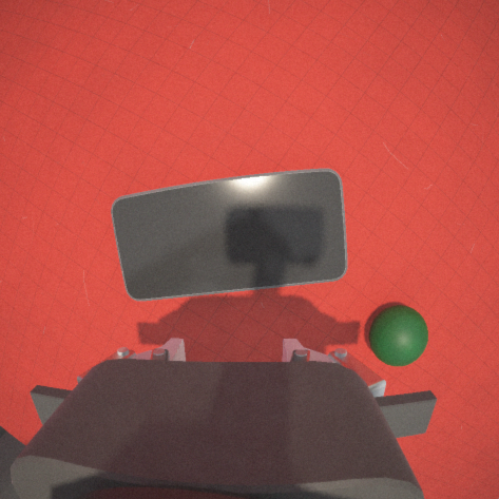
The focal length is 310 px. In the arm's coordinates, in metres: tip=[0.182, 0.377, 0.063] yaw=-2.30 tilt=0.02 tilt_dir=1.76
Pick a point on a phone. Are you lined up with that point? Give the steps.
Phone: pixel (232, 234)
Spot straight below the gripper: (241, 299)
Offset right in the picture ≈ -0.004 m
Offset up in the picture ≈ 0.043 m
Picture right, in the arm's axes = (cos(yaw), sin(yaw)) = (cos(-2.30), sin(-2.30)) = (-0.666, -0.746)
Picture up, in the arm's axes = (-sin(yaw), cos(yaw)) = (0.746, -0.666)
Move = offset right * picture right + offset up * picture up = -0.004 * (-0.666, -0.746) + 0.043 * (0.746, -0.666) = (0.035, -0.026) m
New position = tip + move = (0.182, 0.377) + (0.035, -0.026) = (0.217, 0.351) m
Length of the move = sqrt(0.035^2 + (-0.026)^2) = 0.044 m
Lined up (within 0.02 m)? 0.044 >= 0.02, so no
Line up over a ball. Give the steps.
Ball: pixel (398, 336)
Spot straight below the gripper: (241, 299)
Offset right in the picture ≈ 0.093 m
Offset up in the picture ≈ -0.011 m
Picture right, in the arm's axes = (cos(yaw), sin(yaw)) = (cos(-2.30), sin(-2.30)) = (-0.666, -0.746)
Picture up, in the arm's axes = (-sin(yaw), cos(yaw)) = (0.746, -0.666)
Move = offset right * picture right + offset up * picture up = 0.093 * (-0.666, -0.746) + (-0.011) * (0.746, -0.666) = (-0.070, -0.062) m
New position = tip + move = (0.182, 0.377) + (-0.070, -0.062) = (0.112, 0.315) m
Length of the move = sqrt((-0.070)^2 + (-0.062)^2) = 0.094 m
Lined up already (within 0.02 m)? 0.094 >= 0.02, so no
